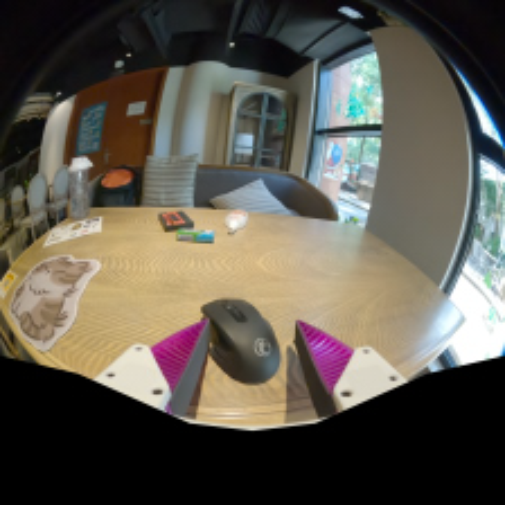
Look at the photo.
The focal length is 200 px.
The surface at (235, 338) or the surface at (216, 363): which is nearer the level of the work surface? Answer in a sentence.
It's the surface at (216, 363).

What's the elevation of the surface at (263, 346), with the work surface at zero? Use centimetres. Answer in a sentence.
Its height is 3.2 centimeters.

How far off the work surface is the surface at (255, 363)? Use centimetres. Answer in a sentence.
Its height is 2.4 centimeters.

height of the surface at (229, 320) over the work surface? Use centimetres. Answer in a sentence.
It's 3.9 centimeters up.

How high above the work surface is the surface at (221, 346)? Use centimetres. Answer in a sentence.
Its height is 2.2 centimeters.

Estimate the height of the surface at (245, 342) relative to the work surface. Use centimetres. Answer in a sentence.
It's 3.6 centimeters up.

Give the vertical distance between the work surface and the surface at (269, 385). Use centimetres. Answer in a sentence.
Its height is 0.0 centimeters.

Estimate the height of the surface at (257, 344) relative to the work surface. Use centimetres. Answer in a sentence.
It's 3.4 centimeters up.

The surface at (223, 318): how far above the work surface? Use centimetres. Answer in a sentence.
Its height is 3.9 centimeters.

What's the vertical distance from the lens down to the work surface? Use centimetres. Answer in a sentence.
The camera is at 18.8 centimeters.

